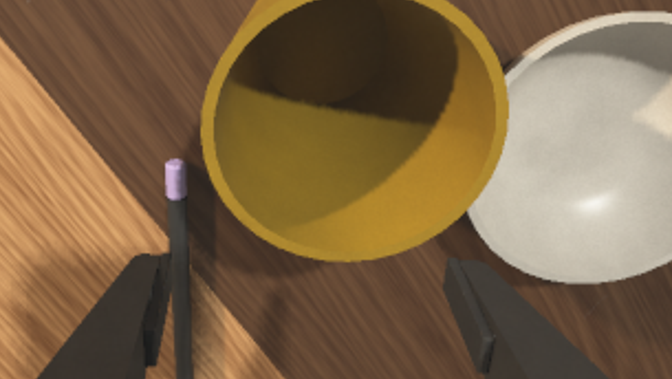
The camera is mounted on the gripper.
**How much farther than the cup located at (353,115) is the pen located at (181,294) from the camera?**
37 mm

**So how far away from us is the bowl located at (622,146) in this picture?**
265 mm

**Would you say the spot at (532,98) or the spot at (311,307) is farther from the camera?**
the spot at (311,307)

